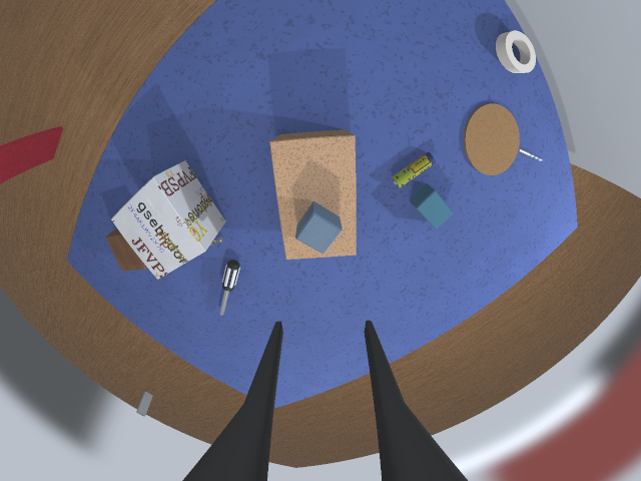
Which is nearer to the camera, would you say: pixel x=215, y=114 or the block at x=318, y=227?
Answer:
block at x=318, y=227
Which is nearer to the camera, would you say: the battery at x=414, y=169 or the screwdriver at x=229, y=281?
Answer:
battery
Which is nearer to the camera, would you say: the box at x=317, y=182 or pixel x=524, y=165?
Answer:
box at x=317, y=182
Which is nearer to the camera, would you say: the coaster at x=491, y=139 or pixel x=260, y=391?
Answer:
pixel x=260, y=391
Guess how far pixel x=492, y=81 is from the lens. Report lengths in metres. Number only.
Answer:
0.202
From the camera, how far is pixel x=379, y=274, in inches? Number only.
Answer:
12.8
